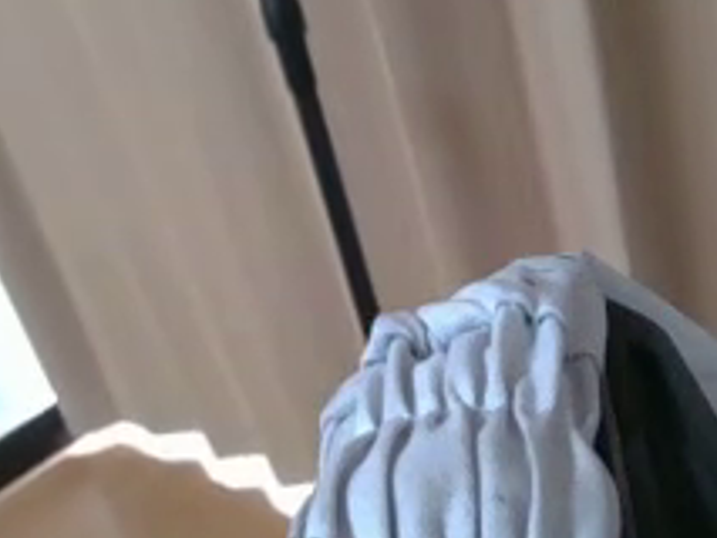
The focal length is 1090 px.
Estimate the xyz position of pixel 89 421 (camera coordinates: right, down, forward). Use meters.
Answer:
(-0.430, 0.251, 1.794)

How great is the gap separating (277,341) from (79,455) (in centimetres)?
77.3

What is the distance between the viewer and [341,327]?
4.035ft

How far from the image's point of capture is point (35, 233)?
1535 mm

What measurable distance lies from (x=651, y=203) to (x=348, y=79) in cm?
33.2

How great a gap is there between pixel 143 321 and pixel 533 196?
28.06 inches

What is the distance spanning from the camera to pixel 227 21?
106.1 cm

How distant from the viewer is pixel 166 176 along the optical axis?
1277mm

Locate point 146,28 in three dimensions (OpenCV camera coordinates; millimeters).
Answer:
(-209, -238, 1148)

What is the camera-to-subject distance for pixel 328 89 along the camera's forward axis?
3.519 feet

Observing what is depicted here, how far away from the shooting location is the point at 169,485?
1767mm

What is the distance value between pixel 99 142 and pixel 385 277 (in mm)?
397

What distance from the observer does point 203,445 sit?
1.609 m

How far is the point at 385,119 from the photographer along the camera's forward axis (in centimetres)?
105.6

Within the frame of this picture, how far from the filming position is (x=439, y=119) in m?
0.916

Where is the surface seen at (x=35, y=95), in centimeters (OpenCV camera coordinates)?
(-37.7, -20.1, 135.4)
